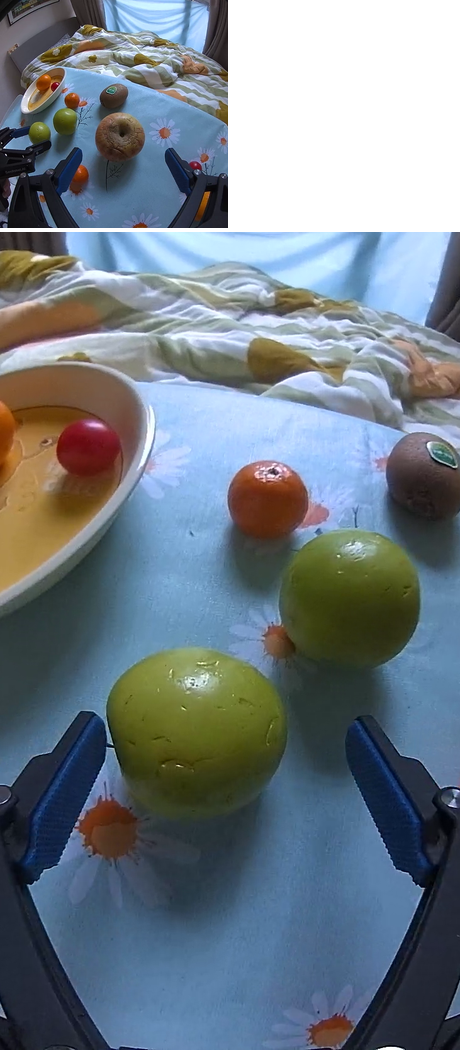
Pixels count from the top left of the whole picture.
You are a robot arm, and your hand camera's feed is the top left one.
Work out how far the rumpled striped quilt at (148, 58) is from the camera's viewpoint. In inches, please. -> 22.4 inches
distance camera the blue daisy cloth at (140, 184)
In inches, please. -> 5.6 inches
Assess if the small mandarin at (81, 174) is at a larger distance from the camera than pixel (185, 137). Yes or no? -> No
